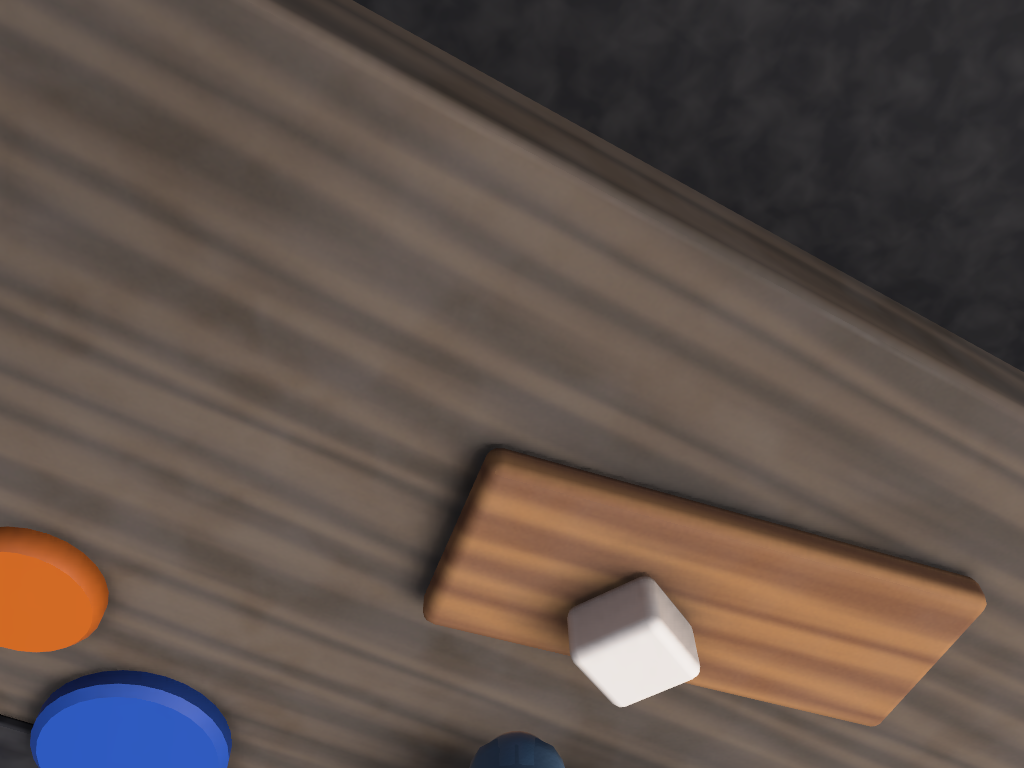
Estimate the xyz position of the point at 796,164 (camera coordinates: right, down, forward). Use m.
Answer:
(0.330, -0.254, 1.134)

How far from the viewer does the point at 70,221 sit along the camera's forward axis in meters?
0.32

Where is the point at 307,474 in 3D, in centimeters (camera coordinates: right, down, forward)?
(-7.9, 3.5, 38.0)

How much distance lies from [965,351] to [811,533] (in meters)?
0.09

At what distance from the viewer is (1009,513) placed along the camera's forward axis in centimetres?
39.6

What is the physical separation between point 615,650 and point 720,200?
87.4 centimetres

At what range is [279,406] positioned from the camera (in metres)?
0.36

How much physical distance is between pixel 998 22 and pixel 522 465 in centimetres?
95.0

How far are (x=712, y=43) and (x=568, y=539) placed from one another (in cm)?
82.4

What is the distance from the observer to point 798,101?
1.09 meters

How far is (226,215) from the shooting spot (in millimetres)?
318

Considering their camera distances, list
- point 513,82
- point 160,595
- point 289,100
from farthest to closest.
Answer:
point 513,82 > point 160,595 > point 289,100

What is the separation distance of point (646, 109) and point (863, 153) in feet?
0.85

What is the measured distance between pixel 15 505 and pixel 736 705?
1.080 ft

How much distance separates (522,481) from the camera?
1.184ft

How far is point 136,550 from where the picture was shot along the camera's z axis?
15.83 inches

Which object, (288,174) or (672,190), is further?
(672,190)

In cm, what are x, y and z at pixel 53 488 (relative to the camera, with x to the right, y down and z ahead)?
(-17.9, 4.1, 38.3)

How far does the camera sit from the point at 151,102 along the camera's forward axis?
0.30m

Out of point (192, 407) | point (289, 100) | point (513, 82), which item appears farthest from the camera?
point (513, 82)

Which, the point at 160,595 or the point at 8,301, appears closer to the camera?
the point at 8,301

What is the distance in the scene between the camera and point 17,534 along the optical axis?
1.283 feet

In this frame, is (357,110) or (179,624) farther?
(179,624)
